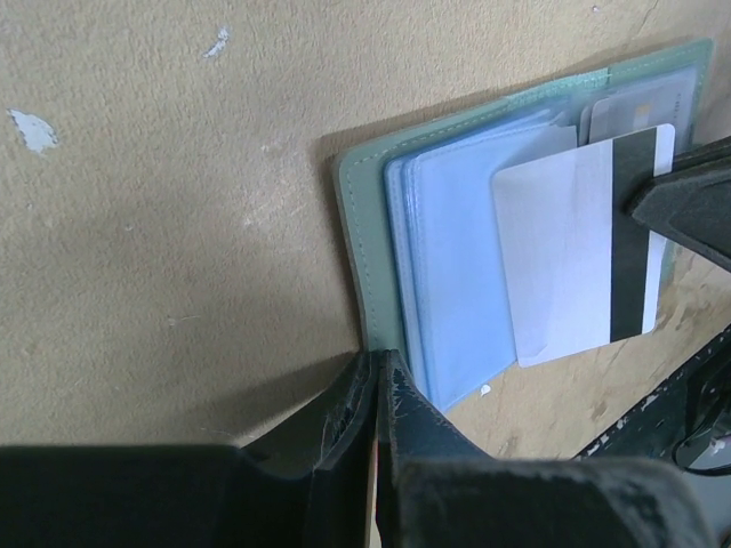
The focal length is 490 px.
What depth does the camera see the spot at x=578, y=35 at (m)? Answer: 0.148
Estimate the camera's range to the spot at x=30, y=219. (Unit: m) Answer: 0.095
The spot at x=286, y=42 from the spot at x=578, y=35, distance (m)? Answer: 0.096
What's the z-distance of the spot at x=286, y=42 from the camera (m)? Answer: 0.106
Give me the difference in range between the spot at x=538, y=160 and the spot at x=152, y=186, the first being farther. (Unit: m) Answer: 0.037
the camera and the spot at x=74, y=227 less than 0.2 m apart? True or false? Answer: True
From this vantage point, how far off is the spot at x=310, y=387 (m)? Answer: 0.145
